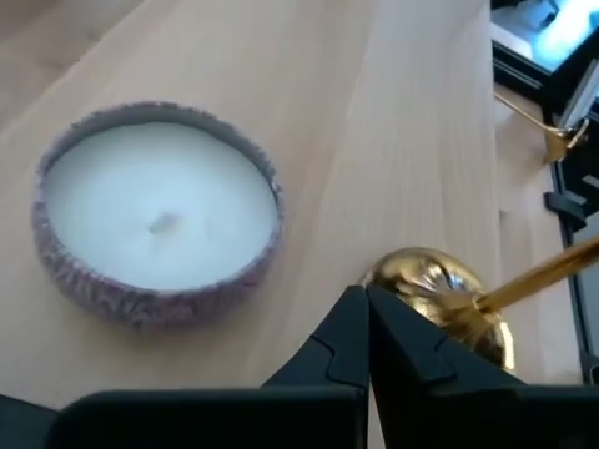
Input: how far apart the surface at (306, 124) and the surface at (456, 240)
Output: Around 8.6 centimetres, point to point.
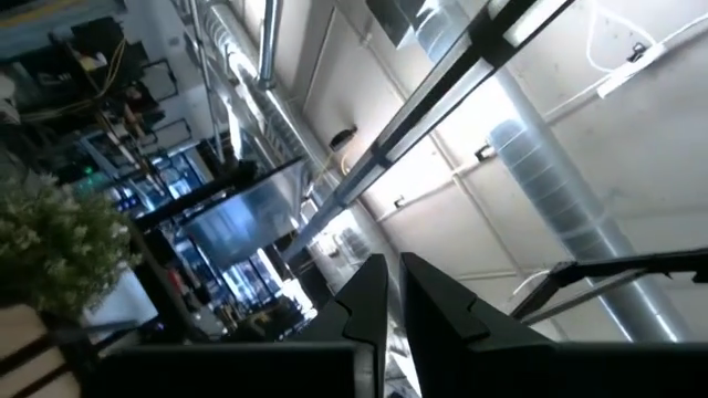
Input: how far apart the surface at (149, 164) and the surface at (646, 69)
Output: Around 444.6 centimetres, point to point.
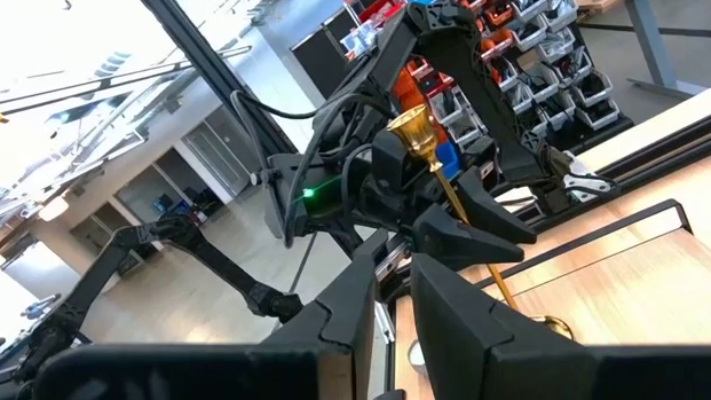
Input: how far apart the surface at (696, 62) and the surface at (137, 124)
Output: Around 570.3 centimetres, point to point.
